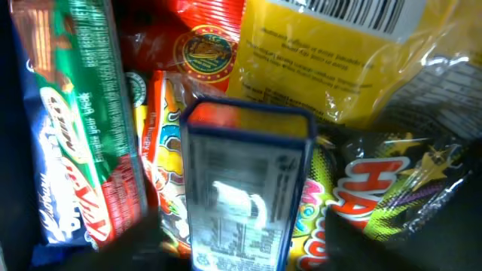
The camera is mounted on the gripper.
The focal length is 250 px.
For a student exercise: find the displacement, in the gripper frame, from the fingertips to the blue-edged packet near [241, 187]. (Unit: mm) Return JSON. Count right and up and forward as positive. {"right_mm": 1, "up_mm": 27, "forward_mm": -12}
